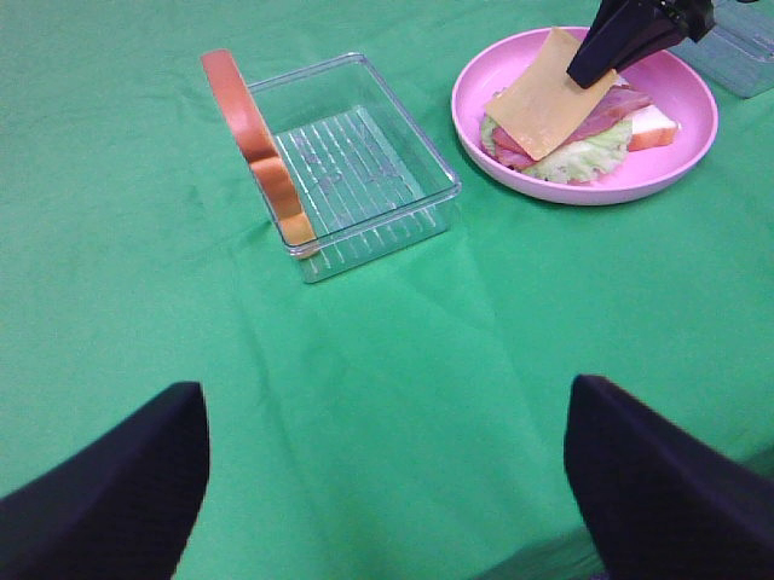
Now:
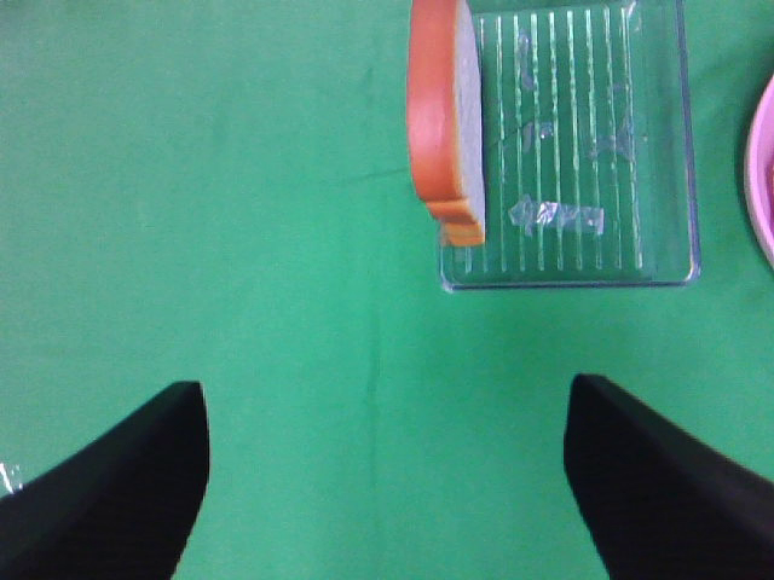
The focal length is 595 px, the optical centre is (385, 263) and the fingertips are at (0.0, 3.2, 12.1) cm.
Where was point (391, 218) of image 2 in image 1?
[240, 263]
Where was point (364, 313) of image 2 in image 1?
[239, 335]
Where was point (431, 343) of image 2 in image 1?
[307, 332]
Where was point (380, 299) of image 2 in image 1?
[251, 319]
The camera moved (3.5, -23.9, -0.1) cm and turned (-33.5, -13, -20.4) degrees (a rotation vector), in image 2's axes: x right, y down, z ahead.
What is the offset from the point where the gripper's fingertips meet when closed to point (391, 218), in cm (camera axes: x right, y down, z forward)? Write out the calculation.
Same point in image 1: (240, 263)
Lens distortion: small
With the camera's turn undone = (240, 263) rotated by (33.5, 13, 20.4) degrees = (445, -157)
Shift in y = -157 - 218 = -375 px
Pixels from centre = -157 - 263 = -420 px
Depth = (focal length * move down - pixels from centre * move ahead) / shift = (595 * (-23.9) - (-420) * (-0.1)) / (-375) = (-14220.5 - 42) / (-375) = -14262.5 / (-375) = 38.0 cm
Right of the camera = (x - centre x) * depth / focal length = (391 - 385) * 38.0 / 595 = 0.4 cm
Down from the camera = (y - centre y) * depth / focal length = (218 - 263) * 38.0 / 595 = -2.9 cm
From the fingertips = (right, down, depth) - fingertips = (0.4, -2.9, 38.0) - (0.0, 3.2, 12.1) = (0.4, -6.1, 25.9) cm
Would the fingertips close on that exact spot? no
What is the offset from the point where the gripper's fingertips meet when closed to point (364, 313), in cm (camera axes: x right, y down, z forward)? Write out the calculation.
Same point in image 1: (239, 335)
Lens distortion: small
With the camera's turn undone = (239, 335) rotated by (33.5, 13, 20.4) degrees = (419, -64)
Shift in y = -64 - 313 = -377 px
Pixels from centre = -64 - 263 = -327 px
Depth = (focal length * move down - pixels from centre * move ahead) / shift = (595 * (-23.9) - (-327) * (-0.1)) / (-377) = (-14220.5 - 32.7) / (-377) = -14253.2 / (-377) = 37.8 cm
Right of the camera = (x - centre x) * depth / focal length = (364 - 385) * 37.8 / 595 = -1.3 cm
Down from the camera = (y - centre y) * depth / focal length = (313 - 263) * 37.8 / 595 = 3.2 cm
From the fingertips = (right, down, depth) - fingertips = (-1.3, 3.2, 37.8) - (0.0, 3.2, 12.1) = (-1.3, 0.0, 25.7) cm
Would the fingertips close on that exact spot? no
